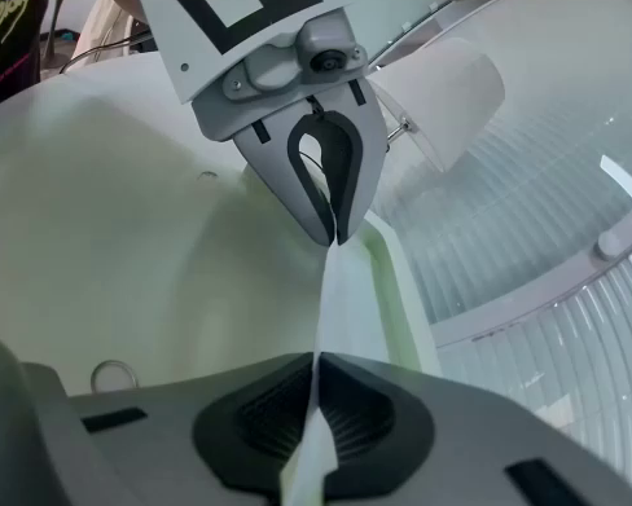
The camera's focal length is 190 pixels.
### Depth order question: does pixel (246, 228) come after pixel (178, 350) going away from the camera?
yep

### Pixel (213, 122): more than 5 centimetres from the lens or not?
yep

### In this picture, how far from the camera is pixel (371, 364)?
I'd say 8.7 centimetres.

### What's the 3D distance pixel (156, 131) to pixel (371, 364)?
I'd say 25.7 centimetres.

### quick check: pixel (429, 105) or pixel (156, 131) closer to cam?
pixel (156, 131)

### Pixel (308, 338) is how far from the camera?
Close to 14.6 centimetres.

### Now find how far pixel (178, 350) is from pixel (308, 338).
Approximately 9.2 centimetres.

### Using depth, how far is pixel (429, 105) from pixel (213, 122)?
I'd say 23.3 centimetres.

